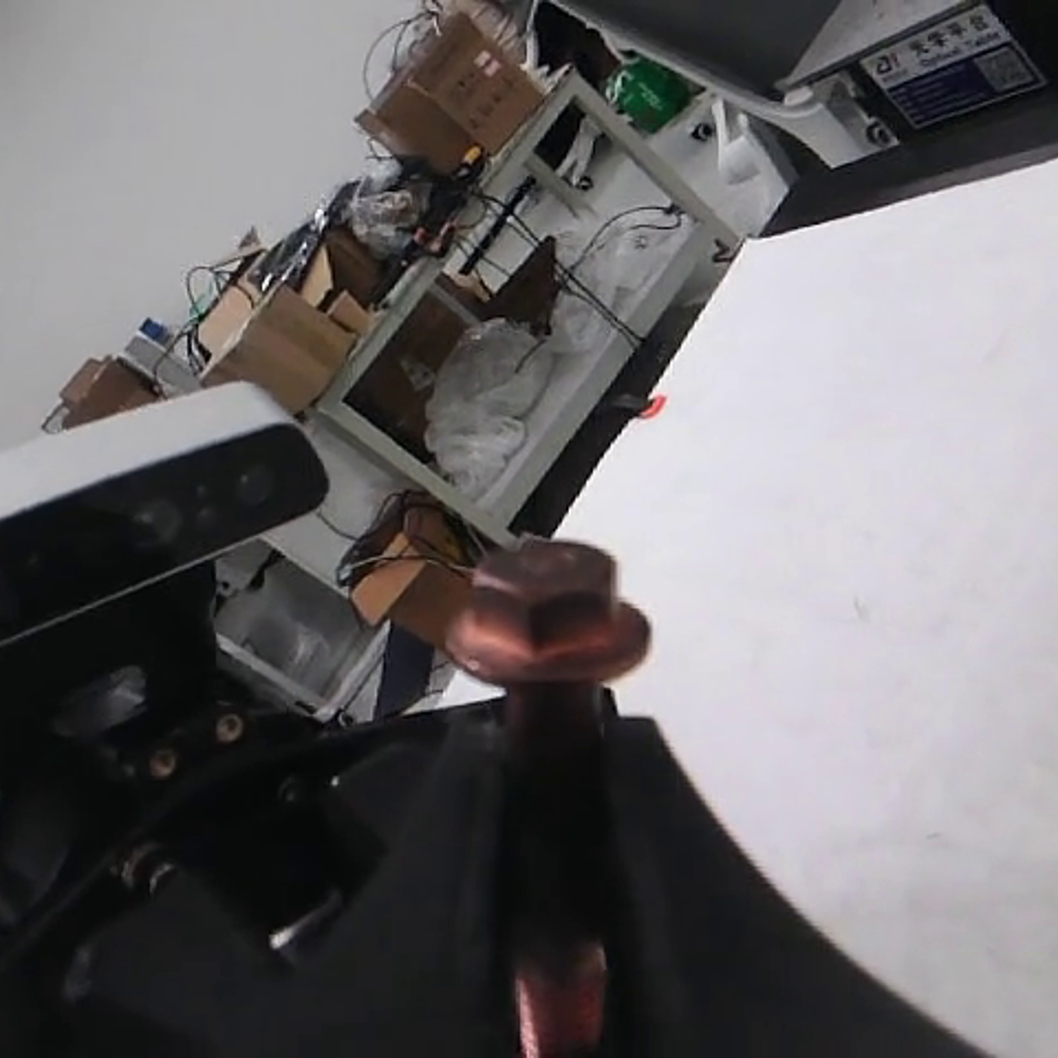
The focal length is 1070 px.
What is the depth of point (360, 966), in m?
0.07
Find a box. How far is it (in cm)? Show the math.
Location: (461, 93)
Edges: (413, 153), (502, 50)
Size in pixels = √((502 − 413)² + (153 − 50)²) = 136 px
Actual size ≈ 29.2 cm
Depth = focal length × actual size ÷ size in pixels = 1070 × 29.2 ÷ 136 = 229.7 cm
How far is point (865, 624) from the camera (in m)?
0.47
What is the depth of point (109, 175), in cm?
329.4
